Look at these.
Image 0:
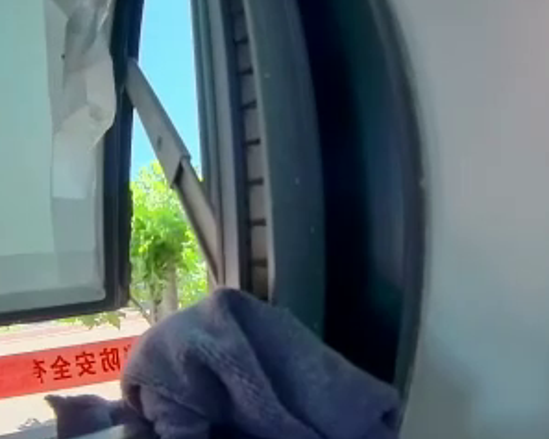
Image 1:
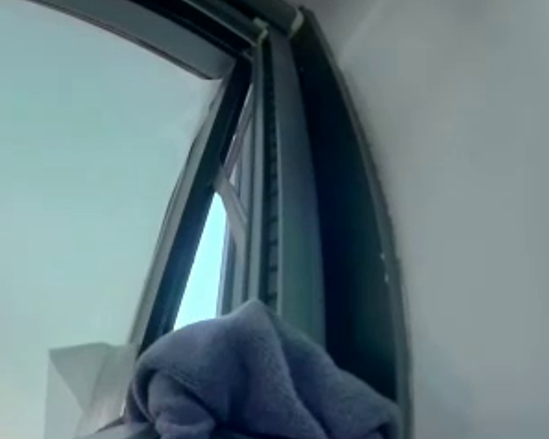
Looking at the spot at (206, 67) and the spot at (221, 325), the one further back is the spot at (206, 67).
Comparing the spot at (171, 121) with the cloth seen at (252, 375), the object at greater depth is the spot at (171, 121).
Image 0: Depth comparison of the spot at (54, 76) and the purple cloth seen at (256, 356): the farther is the spot at (54, 76).
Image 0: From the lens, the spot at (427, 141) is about 4 in away.
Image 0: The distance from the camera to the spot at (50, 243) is 11 in.
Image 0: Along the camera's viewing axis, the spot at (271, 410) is 3 in out.
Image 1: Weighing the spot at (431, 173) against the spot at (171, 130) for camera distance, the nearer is the spot at (431, 173).
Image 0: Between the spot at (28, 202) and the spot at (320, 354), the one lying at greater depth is the spot at (28, 202).
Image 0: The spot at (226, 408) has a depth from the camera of 3 in.
